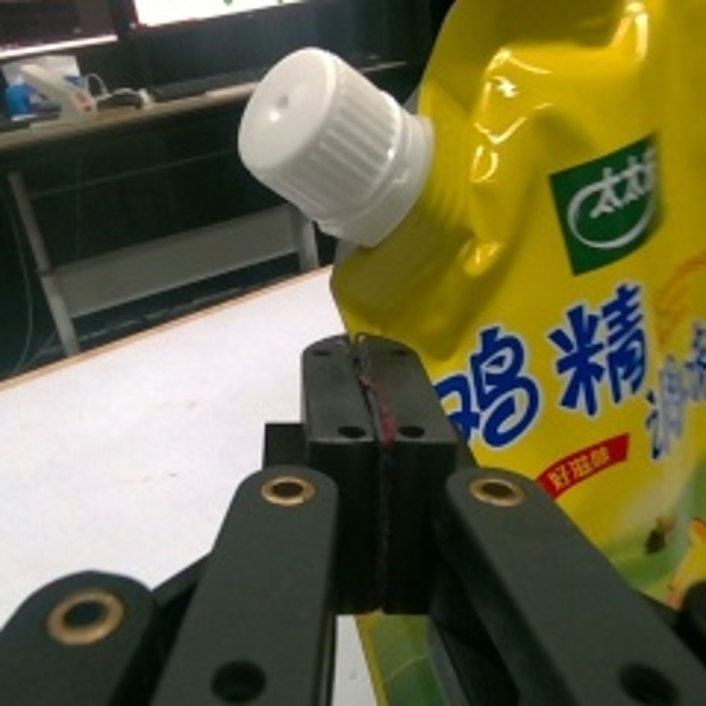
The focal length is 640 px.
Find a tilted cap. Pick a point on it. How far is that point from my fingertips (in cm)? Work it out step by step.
Where the fingertips would meet: pixel (346, 395), depth ≈ 11.4 cm
Tilted cap: pixel (336, 142), depth ≈ 9.5 cm
Ahead = object depth - fingertip depth = 9.5 - 11.4 = -1.9 cm
Right of the fingertips ≈ -0.3 cm
Down from the fingertips ≈ -3.9 cm
Total distance = √(ahead² + right² + down²) = √((-1.9)² + (-0.3)² + (-3.9)²) = 4.3 cm
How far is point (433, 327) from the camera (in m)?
0.113
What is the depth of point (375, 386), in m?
0.094
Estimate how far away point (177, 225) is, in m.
1.723
